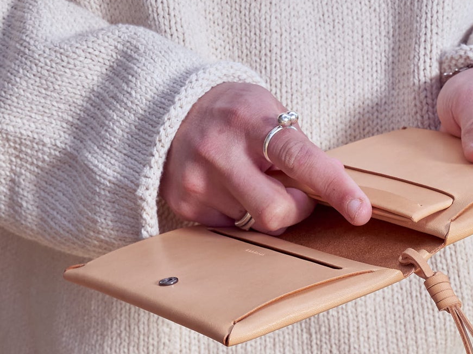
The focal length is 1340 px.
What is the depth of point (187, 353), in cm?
62.9
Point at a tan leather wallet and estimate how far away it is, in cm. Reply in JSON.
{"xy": [347, 253], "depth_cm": 53.9}
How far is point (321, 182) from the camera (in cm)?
52.2
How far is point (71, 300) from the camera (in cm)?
63.7
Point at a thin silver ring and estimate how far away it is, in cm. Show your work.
Pixel: (275, 129)
Endpoints: (261, 152), (294, 110)
Size in the image = sqrt((294 - 261)^2 + (152 - 110)^2) = 53 px
Actual size ≈ 2.1 cm
Depth = focal length * actual size / size in the image = 1340 * 2.1 / 53 = 53.1 cm
